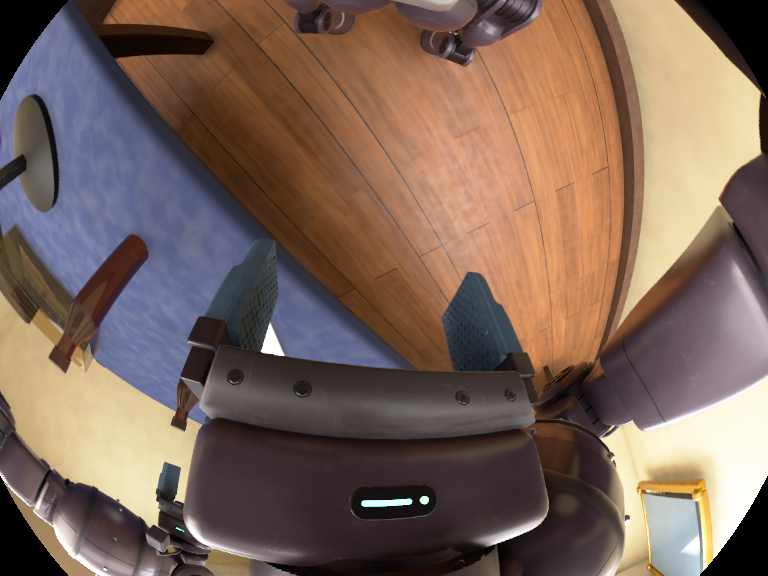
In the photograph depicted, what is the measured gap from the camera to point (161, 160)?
20.7 centimetres

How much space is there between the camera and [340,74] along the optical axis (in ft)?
2.240

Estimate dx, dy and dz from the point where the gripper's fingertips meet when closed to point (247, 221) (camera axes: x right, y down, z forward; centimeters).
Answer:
(-17.9, -8.9, 17.9)

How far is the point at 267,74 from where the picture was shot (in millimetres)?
644

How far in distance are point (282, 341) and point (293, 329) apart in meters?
0.050

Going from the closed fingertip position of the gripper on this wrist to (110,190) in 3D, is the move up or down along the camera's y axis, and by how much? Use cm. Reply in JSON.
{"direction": "up", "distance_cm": 14.6}

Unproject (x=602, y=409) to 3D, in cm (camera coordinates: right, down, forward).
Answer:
(22.2, 12.4, 17.4)

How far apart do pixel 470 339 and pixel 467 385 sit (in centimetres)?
4.7

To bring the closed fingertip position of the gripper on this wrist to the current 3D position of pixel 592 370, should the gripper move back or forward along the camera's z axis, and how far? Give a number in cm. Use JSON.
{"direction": "forward", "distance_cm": 8.4}

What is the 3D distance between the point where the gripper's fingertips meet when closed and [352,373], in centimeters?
7.1

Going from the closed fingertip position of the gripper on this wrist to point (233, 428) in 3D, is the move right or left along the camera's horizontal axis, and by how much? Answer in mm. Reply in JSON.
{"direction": "left", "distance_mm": 27}

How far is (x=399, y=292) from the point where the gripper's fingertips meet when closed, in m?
1.302

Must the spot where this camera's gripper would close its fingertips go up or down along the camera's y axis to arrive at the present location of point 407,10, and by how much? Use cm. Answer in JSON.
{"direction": "up", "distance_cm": 47.3}

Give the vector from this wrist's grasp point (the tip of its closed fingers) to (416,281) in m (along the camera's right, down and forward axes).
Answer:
(0.183, -0.033, 1.247)

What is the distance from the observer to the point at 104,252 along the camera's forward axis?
0.915 feet

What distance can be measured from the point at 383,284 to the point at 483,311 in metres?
1.277

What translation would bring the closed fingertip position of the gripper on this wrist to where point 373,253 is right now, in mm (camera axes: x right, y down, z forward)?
(-43, -165, 1110)

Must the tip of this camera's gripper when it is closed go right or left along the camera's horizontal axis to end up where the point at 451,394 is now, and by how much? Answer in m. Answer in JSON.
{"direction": "right", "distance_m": 0.026}

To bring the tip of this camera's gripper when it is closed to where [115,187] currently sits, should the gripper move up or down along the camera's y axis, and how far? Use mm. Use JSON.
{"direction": "up", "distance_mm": 147}

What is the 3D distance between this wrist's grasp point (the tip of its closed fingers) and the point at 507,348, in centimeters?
7.4
